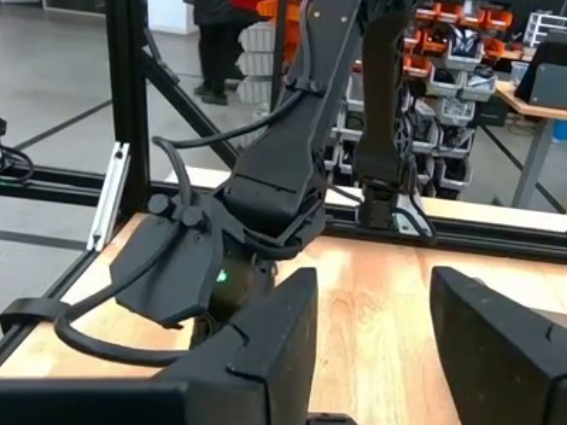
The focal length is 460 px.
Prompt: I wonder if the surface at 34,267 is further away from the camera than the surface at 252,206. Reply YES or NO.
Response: YES.

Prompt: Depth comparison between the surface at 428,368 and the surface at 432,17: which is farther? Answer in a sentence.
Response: That would be the surface at 432,17.

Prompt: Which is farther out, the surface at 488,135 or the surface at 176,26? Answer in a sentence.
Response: The farther one is the surface at 176,26.

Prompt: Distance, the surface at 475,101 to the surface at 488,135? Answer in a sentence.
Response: The distance is about 2.05 meters.

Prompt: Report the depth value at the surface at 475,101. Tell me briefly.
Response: 2.08 meters or so.

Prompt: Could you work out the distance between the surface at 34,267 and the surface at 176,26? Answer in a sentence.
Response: It comes to 3.73 meters.

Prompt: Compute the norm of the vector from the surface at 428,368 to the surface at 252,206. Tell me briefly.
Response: Roughly 0.28 meters in a straight line.

